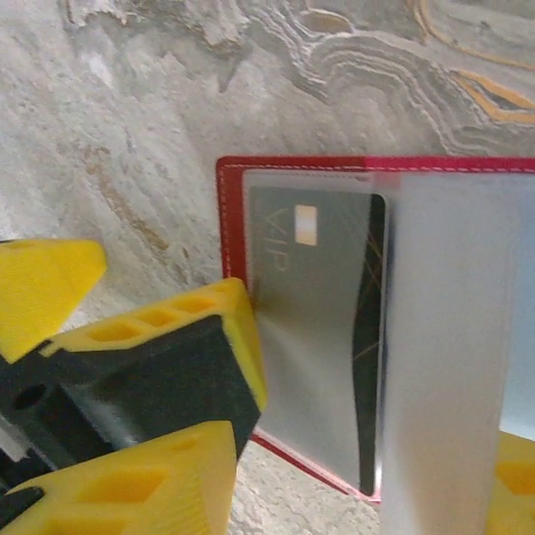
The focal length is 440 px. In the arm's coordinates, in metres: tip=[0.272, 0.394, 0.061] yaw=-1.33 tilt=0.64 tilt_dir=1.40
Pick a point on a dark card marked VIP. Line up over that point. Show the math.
Dark card marked VIP: pixel (322, 327)
Spot straight below the gripper: (383, 392)
Gap right in the picture: about -0.020 m
Gap up in the picture: about 0.013 m
Picture right, in the arm's axes = (cos(yaw), sin(yaw)) = (cos(-1.33), sin(-1.33)) = (0.238, -0.971)
Picture up, in the arm's axes = (-sin(yaw), cos(yaw)) = (0.971, 0.238)
Move = gap right * picture right + gap up * picture up = -0.020 * (0.238, -0.971) + 0.013 * (0.971, 0.238) = (0.008, 0.023) m
Goal = tip + move = (0.272, 0.394) + (0.008, 0.023) = (0.280, 0.417) m
Distance to move = sqrt(0.008^2 + 0.023^2) = 0.024 m
Lined up before moving (within 0.02 m)? 0.024 >= 0.02, so no
